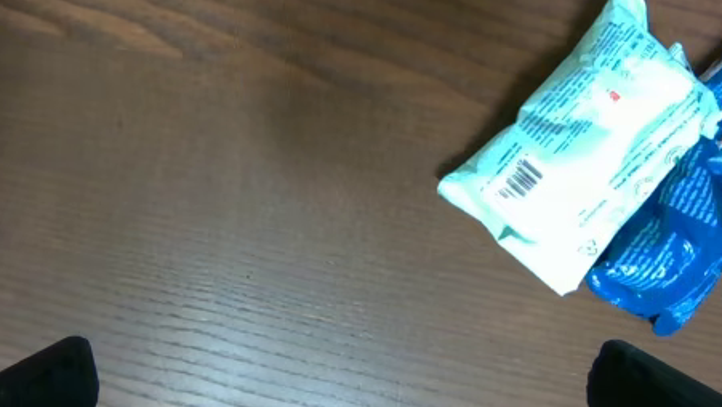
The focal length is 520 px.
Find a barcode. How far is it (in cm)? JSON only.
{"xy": [525, 175], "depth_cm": 24.0}
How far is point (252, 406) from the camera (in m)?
0.260
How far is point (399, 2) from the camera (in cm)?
26.4
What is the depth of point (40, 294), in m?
0.255
